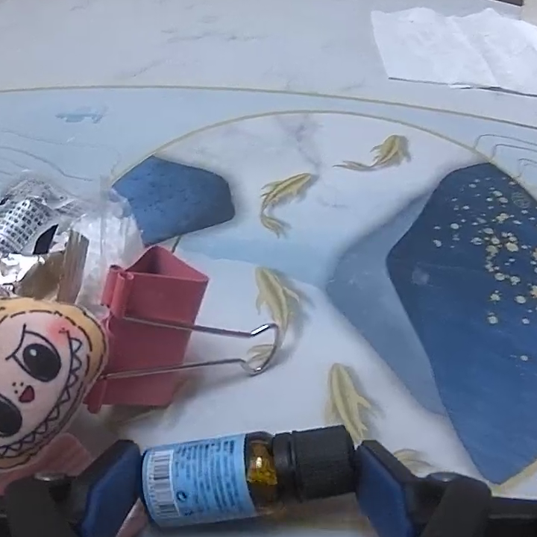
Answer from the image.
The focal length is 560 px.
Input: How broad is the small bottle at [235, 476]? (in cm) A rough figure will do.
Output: Approx. 2 centimeters.
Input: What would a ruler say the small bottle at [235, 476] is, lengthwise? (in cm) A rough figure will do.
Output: Approx. 5 centimeters.
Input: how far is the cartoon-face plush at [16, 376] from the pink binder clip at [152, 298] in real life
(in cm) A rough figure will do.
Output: Approx. 5 centimeters.
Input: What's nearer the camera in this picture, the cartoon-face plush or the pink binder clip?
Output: The cartoon-face plush.
